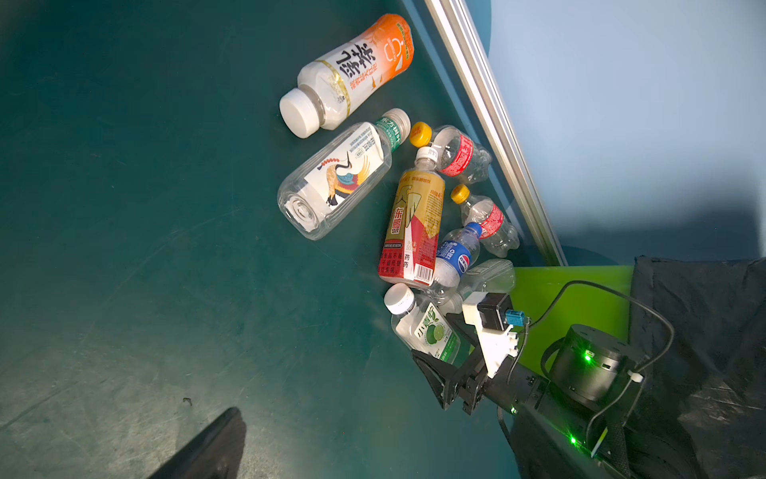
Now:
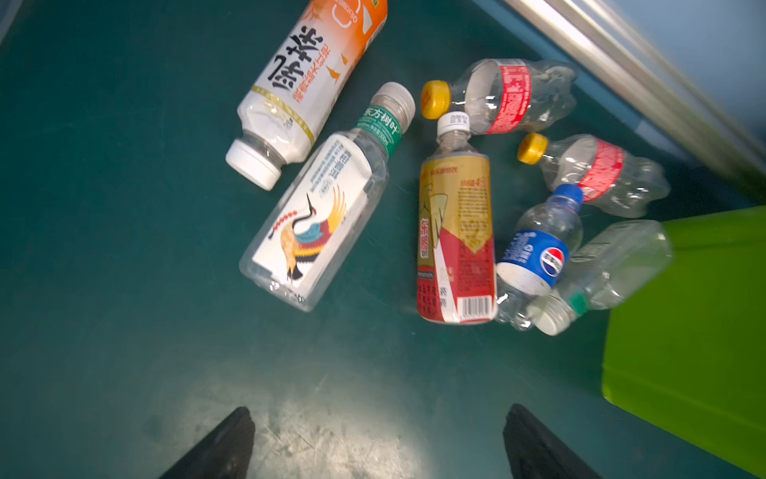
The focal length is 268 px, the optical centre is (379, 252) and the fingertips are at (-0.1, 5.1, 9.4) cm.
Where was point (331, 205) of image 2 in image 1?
[361, 167]
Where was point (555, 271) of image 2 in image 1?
[464, 270]
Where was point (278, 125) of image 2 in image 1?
[334, 96]
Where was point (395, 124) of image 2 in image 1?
[399, 136]
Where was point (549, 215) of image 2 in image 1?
[462, 237]
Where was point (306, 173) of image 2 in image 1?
[347, 138]
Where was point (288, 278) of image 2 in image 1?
[327, 202]
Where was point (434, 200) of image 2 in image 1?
[412, 196]
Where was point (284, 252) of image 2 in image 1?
[328, 182]
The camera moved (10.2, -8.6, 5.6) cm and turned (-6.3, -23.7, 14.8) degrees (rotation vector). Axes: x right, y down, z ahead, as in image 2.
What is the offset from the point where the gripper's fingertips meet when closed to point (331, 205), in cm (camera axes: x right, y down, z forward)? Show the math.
In image 1: (361, 167)
Lens distortion: small
Without the rotation = (361, 167) rotated by (6.3, 23.7, -14.8) degrees = (448, 122)
Disparity in x = 448 − 331 = 117 px
Pixels from centre = 448 − 379 = 69 px
Depth = (focal length × move right − pixels from centre × move ahead) / disparity = (268 × 10.2 − 69 × 5.6) / 117 = (2733.6 − 386.4) / 117 = 2347.2 / 117 = 20.1 cm
Right of the camera ≈ -3.6 cm
Down from the camera ≈ -3.3 cm
Offset = (right, down, depth) − fingertips = (-3.6, -3.3, 20.1) − (-0.1, 5.1, 9.4) = (-3.5, -8.4, 10.7) cm
Is that point where the fingertips would close? no
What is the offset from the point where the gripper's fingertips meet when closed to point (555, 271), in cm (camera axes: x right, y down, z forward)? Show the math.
In image 1: (464, 270)
Lens distortion: small
Without the rotation = (464, 270) rotated by (6.3, 23.7, -14.8) degrees = (612, 196)
Disparity in y = 196 − 271 = -75 px
Pixels from centre = 196 − 252 = -56 px
Depth = (focal length × move down − pixels from centre × move ahead) / disparity = (268 × (-8.6) − (-56) × 5.6) / (-75) = (-2304.8 − (-313.6)) / (-75) = -1991.2 / (-75) = 26.5 cm
Right of the camera ≈ 17.5 cm
Down from the camera ≈ 1.7 cm
Offset = (right, down, depth) − fingertips = (17.5, 1.7, 26.5) − (-0.1, 5.1, 9.4) = (17.6, -3.4, 17.1) cm
Is that point where the fingertips would close? no
